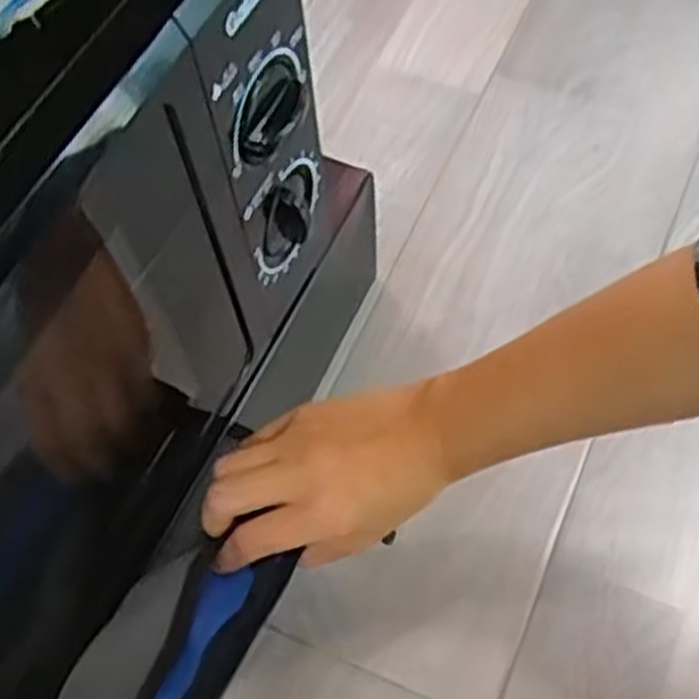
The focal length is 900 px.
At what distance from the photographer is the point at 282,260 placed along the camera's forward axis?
0.49 metres

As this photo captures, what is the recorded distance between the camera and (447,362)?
27.91 inches

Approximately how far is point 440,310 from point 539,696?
0.30 m

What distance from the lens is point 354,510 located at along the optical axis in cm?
42.4

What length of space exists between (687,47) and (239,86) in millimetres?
640

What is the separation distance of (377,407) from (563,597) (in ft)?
0.79

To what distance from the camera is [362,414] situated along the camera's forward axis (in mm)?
452

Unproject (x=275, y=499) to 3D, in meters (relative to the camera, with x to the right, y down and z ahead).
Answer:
(-0.035, 0.071, 0.424)

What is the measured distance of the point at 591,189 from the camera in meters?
0.79

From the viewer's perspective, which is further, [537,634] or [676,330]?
[537,634]

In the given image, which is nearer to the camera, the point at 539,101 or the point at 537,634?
the point at 537,634

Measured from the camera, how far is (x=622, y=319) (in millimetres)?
375

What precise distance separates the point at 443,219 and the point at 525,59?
20.6 centimetres

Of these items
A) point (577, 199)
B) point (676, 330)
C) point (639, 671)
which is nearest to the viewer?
point (676, 330)

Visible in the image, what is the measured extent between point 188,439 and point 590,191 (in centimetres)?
46.1

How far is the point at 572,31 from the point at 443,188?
8.93 inches

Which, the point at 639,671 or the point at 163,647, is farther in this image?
the point at 639,671

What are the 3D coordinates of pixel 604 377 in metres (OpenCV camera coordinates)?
(0.111, 0.013, 0.387)

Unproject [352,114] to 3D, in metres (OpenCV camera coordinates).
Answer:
(0.004, -0.210, 0.813)

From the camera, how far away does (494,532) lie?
2.016 ft

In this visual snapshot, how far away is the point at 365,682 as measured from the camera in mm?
584

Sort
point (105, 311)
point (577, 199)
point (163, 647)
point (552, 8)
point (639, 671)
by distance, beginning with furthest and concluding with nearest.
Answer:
point (552, 8) > point (577, 199) > point (639, 671) > point (105, 311) > point (163, 647)

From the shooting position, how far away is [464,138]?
806mm
